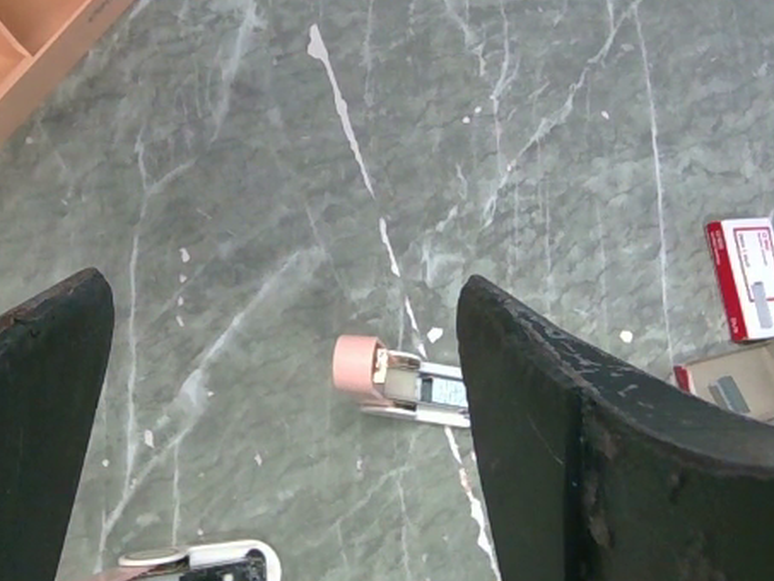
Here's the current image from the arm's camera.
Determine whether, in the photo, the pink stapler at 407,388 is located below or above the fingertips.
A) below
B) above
A) below
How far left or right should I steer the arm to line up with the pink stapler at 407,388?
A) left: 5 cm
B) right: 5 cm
B) right: 5 cm
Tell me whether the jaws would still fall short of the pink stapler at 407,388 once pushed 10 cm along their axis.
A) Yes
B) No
B) No
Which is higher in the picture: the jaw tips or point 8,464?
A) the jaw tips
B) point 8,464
A) the jaw tips
